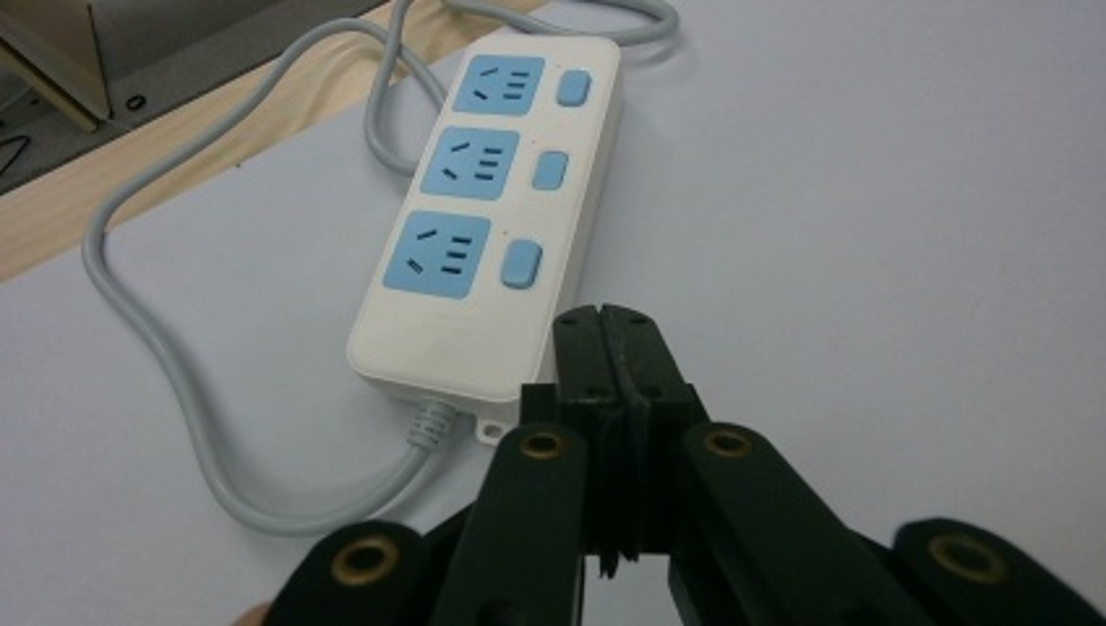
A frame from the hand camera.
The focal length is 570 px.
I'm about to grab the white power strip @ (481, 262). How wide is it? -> Roughly 73 mm.
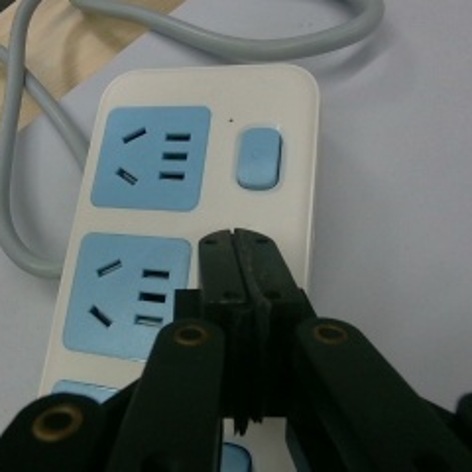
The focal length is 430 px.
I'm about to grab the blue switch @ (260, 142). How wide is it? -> Roughly 12 mm.
